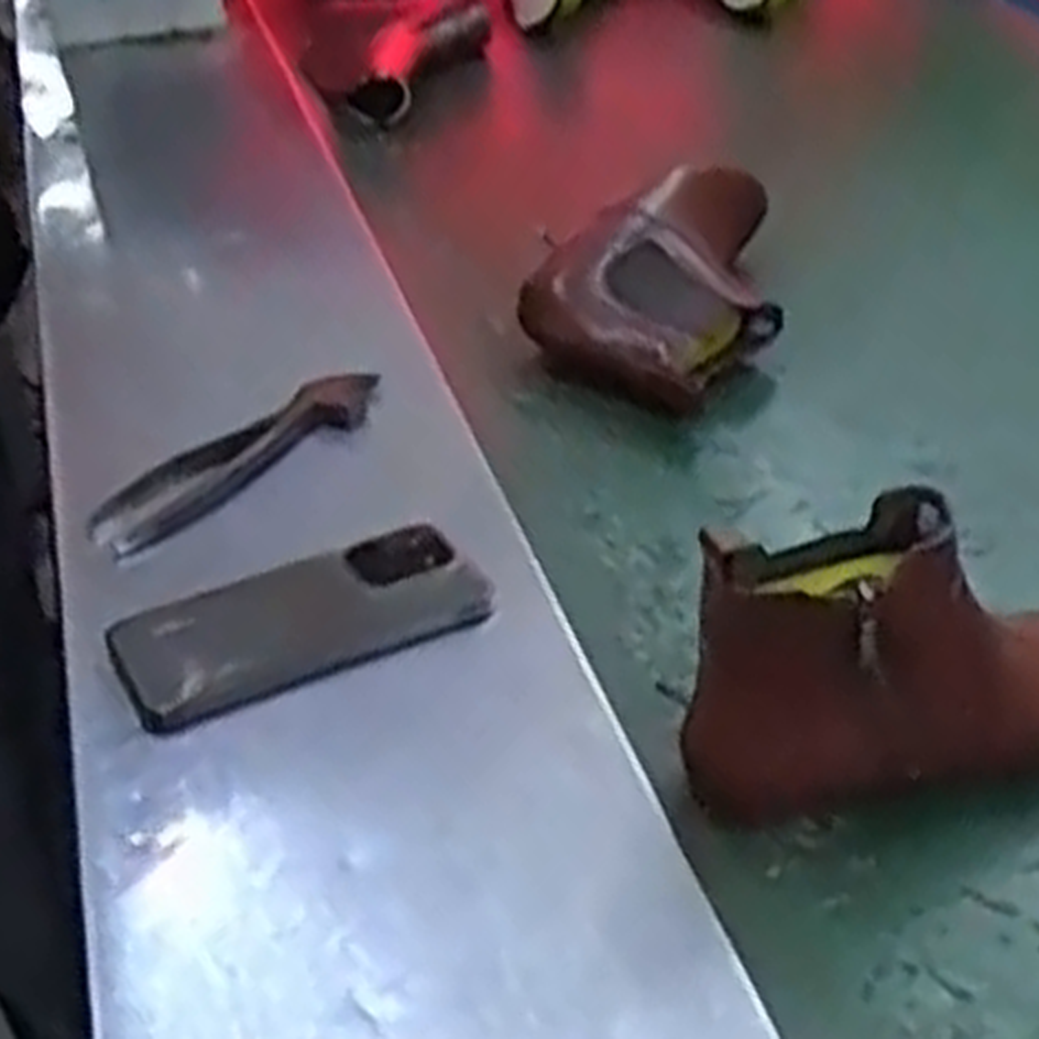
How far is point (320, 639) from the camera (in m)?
0.757
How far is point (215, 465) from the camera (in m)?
0.876
